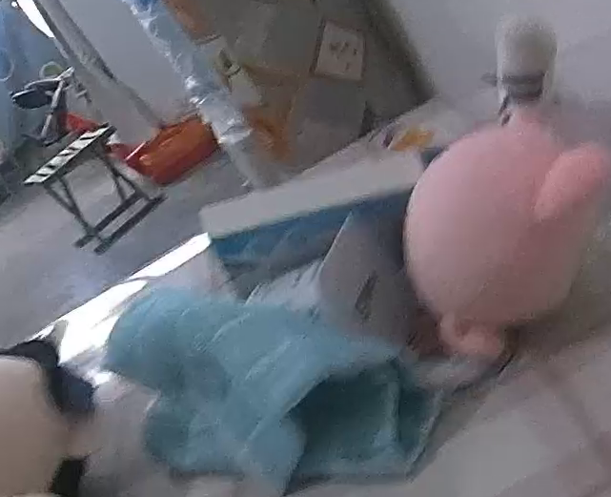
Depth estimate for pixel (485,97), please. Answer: 51.2 cm.
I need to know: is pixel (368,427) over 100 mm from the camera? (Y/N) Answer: Y.
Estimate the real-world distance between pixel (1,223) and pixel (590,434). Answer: 359.8 cm.
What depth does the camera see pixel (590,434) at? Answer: 23.0 cm.
